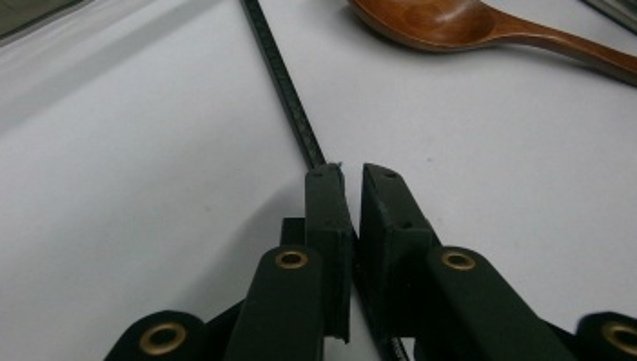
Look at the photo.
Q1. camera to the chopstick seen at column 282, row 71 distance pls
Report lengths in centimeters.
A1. 14.2 centimeters.

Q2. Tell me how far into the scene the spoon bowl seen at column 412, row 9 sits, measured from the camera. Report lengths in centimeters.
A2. 14.7 centimeters.

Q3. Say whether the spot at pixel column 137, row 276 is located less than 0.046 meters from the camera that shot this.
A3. No.

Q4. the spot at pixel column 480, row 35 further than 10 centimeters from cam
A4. Yes.

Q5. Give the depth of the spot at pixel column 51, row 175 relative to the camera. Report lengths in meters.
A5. 0.113 meters.

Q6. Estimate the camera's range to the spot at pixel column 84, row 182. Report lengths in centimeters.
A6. 11.3 centimeters.

